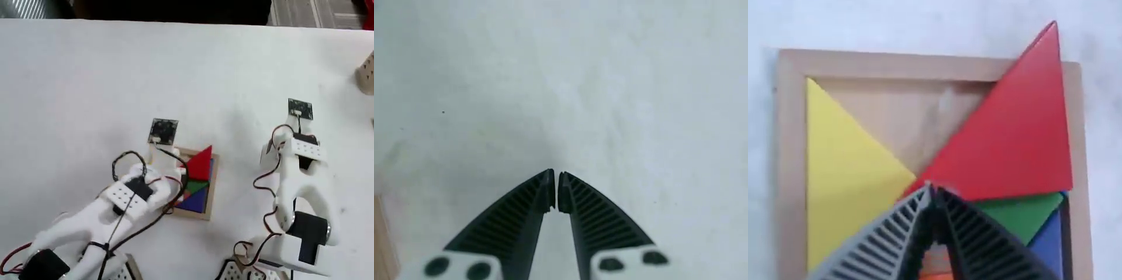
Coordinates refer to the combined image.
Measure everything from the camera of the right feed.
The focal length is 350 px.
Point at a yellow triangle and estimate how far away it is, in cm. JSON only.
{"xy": [847, 175], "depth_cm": 13.1}
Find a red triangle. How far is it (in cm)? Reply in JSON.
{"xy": [1014, 136], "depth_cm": 13.9}
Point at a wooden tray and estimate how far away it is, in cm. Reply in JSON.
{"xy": [789, 167], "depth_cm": 12.8}
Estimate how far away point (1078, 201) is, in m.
0.148
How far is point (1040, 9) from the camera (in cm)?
16.0
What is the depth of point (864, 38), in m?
0.140
